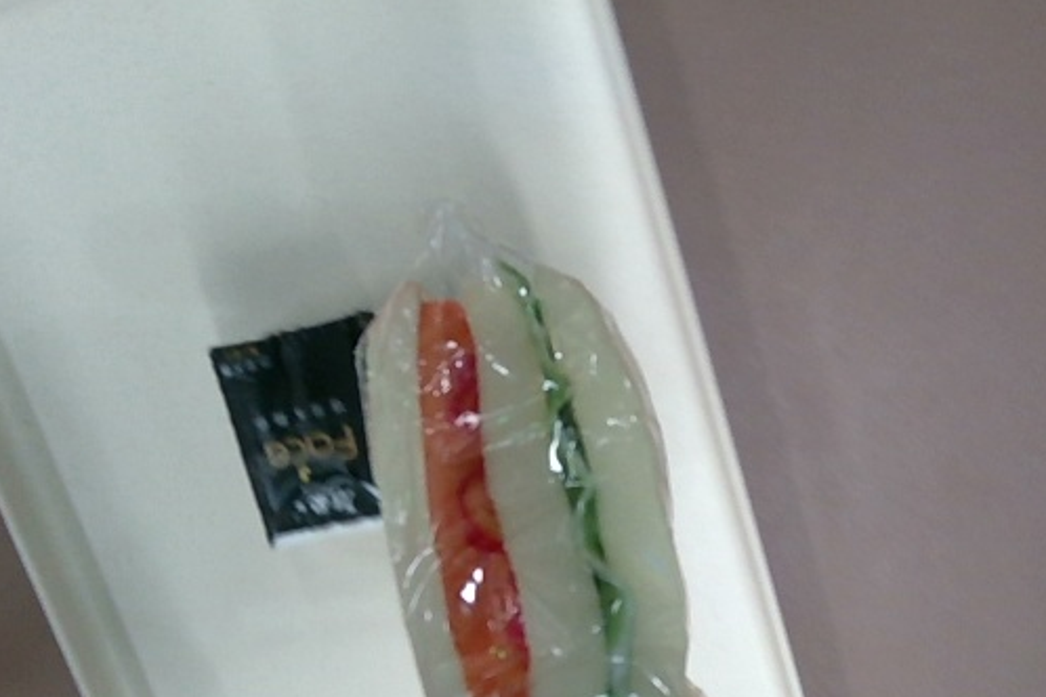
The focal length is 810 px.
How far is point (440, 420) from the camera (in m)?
0.130
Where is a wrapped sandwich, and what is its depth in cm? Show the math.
Pixel: (536, 599)
Edges: (399, 607), (676, 557)
Size in the image = √((676 − 399)² + (607 − 557)²) = 281 px
Real size ≈ 4.4 cm
Distance from the camera = focal length × real size ÷ size in the image = 810 × 4.4 ÷ 281 = 12.7 cm
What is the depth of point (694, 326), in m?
0.295
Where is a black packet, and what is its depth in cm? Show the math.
Pixel: (305, 452)
Edges: (289, 331), (335, 525)
Size in the image = √((335 − 289)² + (525 − 331)²) = 199 px
Real size ≈ 6.8 cm
Distance from the camera = focal length × real size ÷ size in the image = 810 × 6.8 ÷ 199 = 27.7 cm
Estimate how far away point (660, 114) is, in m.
0.283
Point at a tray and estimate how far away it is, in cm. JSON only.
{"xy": [137, 179], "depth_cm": 28.9}
